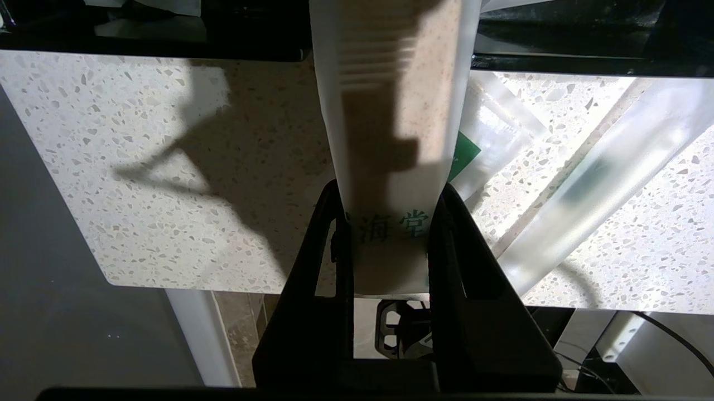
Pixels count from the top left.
Identify whichever of the point at 90,235 and the point at 672,357 lies farther from the camera.
1: the point at 672,357
2: the point at 90,235
Answer: 1
Work out how far the point at 37,33 is from the camera's viewpoint.
1: 19.5 cm
2: 77.0 cm
3: 38.8 cm
4: 9.8 cm
Answer: 4
Determine whether the point at 208,279 is positioned farther from the camera than the point at 561,152.
1: No
2: Yes
Answer: 2
What's the z-distance of the point at 674,259 from the camera?
1: 43.1 cm
2: 21.1 cm
Answer: 2
Say how far the point at 37,33 is from the point at 70,205.
1: 13.2 cm
2: 6.3 cm
3: 3.0 cm
Answer: 1
